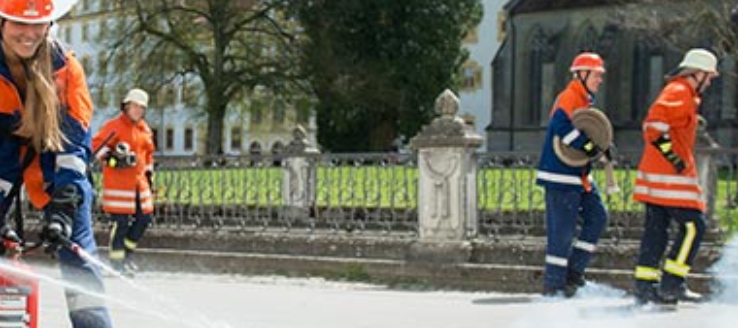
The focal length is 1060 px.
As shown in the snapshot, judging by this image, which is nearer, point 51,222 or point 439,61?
point 51,222

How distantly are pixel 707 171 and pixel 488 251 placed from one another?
2444 mm

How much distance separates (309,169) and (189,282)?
107 inches

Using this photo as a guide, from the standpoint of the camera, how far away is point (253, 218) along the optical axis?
14.4m

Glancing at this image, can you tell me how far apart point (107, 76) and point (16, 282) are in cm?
3397

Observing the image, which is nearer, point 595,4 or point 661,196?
point 661,196

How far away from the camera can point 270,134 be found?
256 feet

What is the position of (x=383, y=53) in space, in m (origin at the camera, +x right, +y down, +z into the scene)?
(0.54, -4.56, 44.26)

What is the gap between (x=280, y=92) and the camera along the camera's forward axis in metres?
39.3

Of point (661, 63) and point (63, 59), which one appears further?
point (661, 63)

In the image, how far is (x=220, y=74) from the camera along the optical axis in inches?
1501

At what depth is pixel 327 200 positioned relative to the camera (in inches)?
546

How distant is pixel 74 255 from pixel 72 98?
0.82m

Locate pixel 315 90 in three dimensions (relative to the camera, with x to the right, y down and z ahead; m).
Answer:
(-2.05, -2.77, 39.96)

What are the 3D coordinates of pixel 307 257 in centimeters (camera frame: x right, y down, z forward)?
(-78, 118, 1335)

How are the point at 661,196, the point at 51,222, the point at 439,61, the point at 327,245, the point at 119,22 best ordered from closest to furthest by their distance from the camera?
the point at 51,222, the point at 661,196, the point at 327,245, the point at 119,22, the point at 439,61

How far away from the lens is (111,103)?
40122 millimetres

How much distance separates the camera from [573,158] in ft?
30.8

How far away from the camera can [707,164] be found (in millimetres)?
11546

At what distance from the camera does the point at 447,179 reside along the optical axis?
1253 centimetres

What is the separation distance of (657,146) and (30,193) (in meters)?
5.56

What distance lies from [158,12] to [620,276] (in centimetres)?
2830

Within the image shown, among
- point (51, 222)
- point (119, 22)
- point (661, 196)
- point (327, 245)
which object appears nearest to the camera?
point (51, 222)
